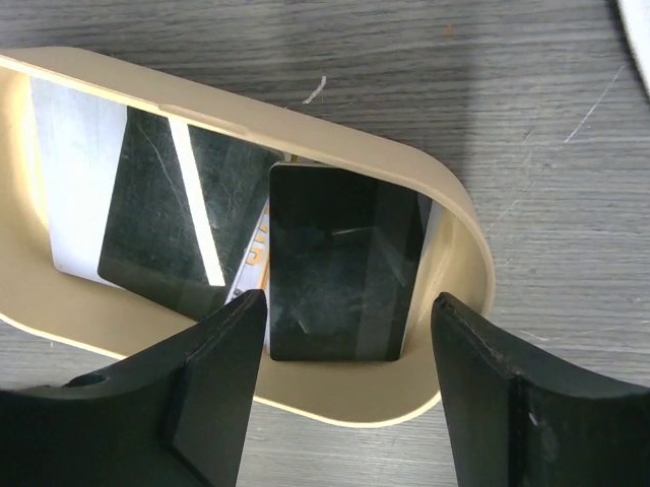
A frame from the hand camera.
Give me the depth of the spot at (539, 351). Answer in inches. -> about 3.5 inches
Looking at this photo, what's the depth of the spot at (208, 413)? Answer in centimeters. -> about 9.4 centimeters
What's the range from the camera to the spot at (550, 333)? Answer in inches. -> about 7.0 inches
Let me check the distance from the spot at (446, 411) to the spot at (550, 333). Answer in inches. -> about 3.2 inches
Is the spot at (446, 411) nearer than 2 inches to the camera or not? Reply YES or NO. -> NO
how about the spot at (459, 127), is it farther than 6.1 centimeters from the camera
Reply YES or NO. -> YES
